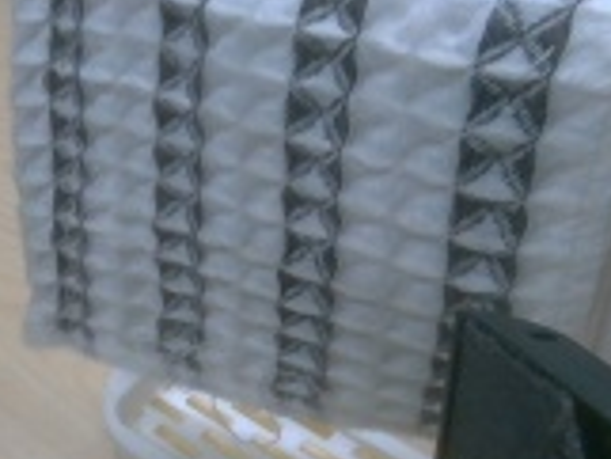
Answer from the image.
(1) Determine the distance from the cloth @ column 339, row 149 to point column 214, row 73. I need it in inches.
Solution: Approx. 1.2 inches
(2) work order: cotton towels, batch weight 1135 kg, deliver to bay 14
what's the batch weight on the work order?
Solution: 1135 kg
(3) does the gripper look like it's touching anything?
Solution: the dark gripper part at the lower right overlaps the hanging fabric, but it's hard to tell if it's really touching it.
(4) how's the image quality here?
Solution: it's fairly blurry and low in detail, with soft, muted lighting.
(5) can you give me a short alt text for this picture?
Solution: a pale, textured cloth with dark stripes hangs in front of a white slotted item on a light wood-toned surface.
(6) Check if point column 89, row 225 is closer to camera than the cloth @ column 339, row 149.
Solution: No
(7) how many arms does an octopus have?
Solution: eight arms
